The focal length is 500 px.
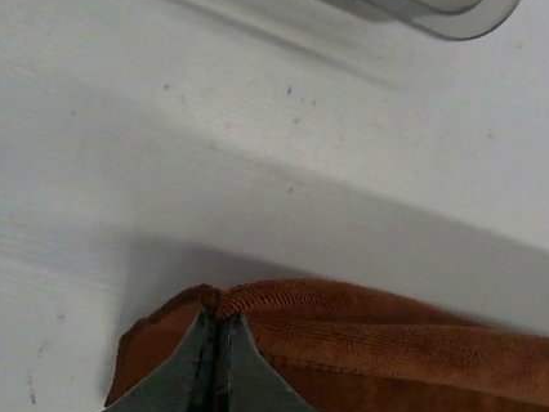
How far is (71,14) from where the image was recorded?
0.281 metres

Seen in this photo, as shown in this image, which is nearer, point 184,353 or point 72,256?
point 184,353

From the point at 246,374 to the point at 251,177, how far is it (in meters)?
0.235

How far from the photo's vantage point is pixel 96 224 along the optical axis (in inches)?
11.71

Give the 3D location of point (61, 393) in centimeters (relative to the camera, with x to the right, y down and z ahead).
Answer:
(-13.4, 11.8, 30.2)

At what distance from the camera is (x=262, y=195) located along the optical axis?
328 mm

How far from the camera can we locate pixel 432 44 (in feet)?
1.161

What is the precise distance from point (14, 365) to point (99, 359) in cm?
5.0

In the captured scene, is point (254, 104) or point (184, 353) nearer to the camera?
point (184, 353)

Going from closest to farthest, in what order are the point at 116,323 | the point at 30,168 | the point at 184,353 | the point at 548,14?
the point at 184,353 → the point at 30,168 → the point at 116,323 → the point at 548,14

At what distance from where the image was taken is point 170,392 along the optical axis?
0.278ft

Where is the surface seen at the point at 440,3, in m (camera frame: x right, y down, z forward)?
(0.086, -0.105, 0.270)

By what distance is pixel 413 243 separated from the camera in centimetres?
36.8

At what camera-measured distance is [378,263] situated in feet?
1.183

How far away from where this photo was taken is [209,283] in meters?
0.324

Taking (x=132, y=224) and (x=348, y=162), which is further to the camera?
(x=348, y=162)

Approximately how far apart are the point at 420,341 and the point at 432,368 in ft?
0.059

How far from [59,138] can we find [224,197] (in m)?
0.104

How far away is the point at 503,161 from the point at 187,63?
0.242 meters

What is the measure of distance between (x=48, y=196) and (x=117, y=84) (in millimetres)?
77

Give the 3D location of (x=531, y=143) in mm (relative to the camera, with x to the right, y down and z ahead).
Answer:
(194, -47, 389)

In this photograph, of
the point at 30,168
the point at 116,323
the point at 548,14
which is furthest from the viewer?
the point at 548,14

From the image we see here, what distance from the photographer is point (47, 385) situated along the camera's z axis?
0.299 m
